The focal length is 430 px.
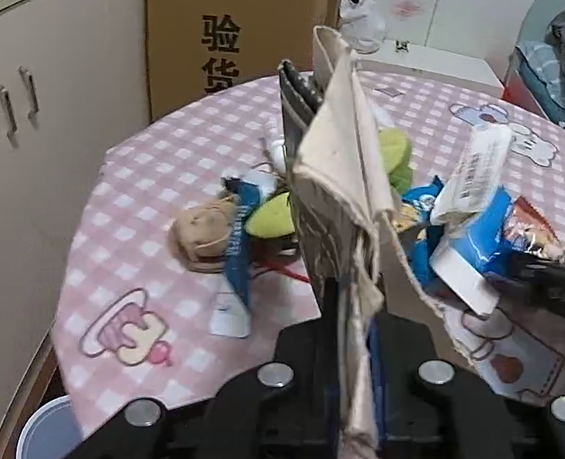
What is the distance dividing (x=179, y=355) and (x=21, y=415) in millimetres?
873

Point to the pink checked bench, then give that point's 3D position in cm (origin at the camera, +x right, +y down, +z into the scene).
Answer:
[123, 267], at (-10.2, 2.6, 26.0)

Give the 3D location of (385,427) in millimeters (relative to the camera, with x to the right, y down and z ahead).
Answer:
(17, 36, 69)

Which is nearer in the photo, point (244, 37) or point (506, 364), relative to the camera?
point (506, 364)

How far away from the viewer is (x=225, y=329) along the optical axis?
23.4cm

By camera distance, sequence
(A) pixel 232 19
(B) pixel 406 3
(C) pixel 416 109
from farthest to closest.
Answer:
(B) pixel 406 3 > (A) pixel 232 19 > (C) pixel 416 109

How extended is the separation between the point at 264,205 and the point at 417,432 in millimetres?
204

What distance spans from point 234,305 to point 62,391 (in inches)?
34.50

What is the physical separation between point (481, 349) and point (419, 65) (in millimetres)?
1376

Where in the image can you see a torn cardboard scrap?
(346,163)

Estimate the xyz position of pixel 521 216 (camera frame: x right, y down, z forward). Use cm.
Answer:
(16.9, -0.6, 27.3)

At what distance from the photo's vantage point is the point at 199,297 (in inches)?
9.82

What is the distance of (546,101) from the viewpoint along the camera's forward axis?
4.039 feet

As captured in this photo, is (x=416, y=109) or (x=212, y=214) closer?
(x=212, y=214)

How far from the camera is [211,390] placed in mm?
207

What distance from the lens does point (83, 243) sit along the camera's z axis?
0.889 ft

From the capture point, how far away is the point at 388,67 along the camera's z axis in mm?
1364

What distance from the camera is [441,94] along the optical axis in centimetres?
48.2

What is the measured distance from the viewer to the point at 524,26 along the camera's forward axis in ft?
4.549
